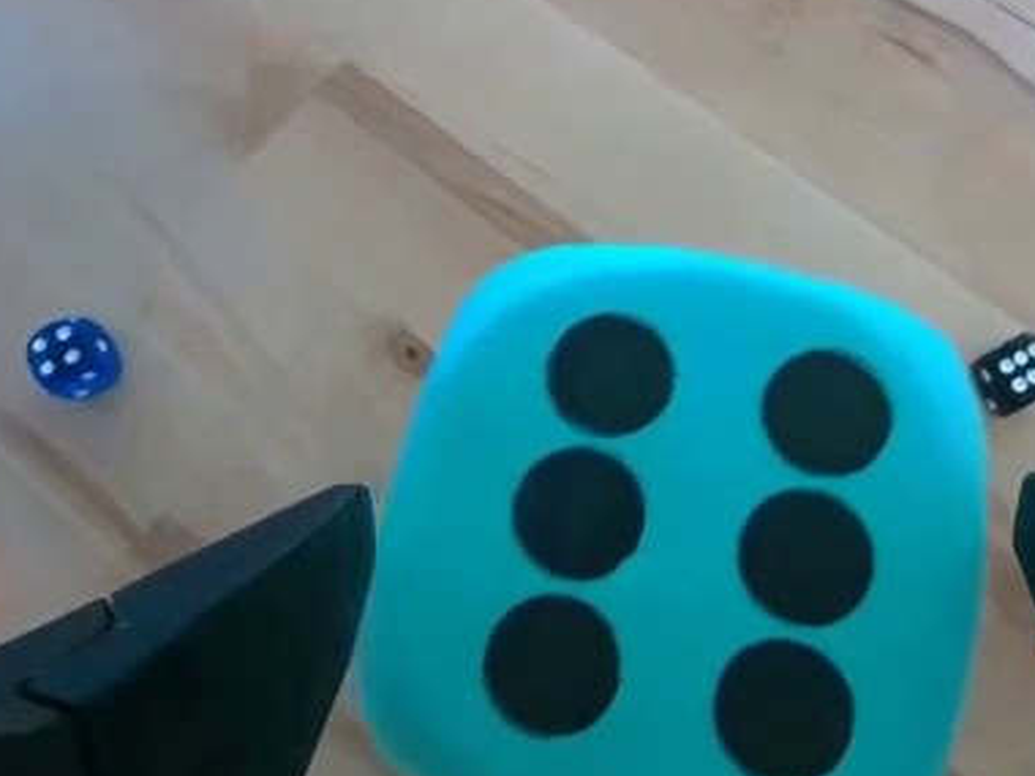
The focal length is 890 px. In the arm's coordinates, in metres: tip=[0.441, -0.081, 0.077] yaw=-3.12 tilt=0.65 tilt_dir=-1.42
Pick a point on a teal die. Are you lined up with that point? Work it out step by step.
Teal die: at (679, 548)
Going straight down, the gripper lands at: (718, 531)
Error right in the picture ≈ -0.004 m
Error up in the picture ≈ -0.003 m
Picture right, in the arm's axes = (cos(yaw), sin(yaw)) = (cos(-3.12), sin(-3.12)) = (-1.000, -0.022)
Picture up, in the arm's axes = (-sin(yaw), cos(yaw)) = (0.022, -1.000)
Move = error right * picture right + error up * picture up = -0.004 * (-1.000, -0.022) + (-0.003) * (0.022, -1.000) = (0.004, 0.003) m
Target = tip + move = (0.441, -0.081) + (0.004, 0.003) = (0.445, -0.078) m
Distance to move = sqrt(0.004^2 + 0.003^2) = 0.005 m
Lined up (within 0.02 m)? 0.005 < 0.02, so yes
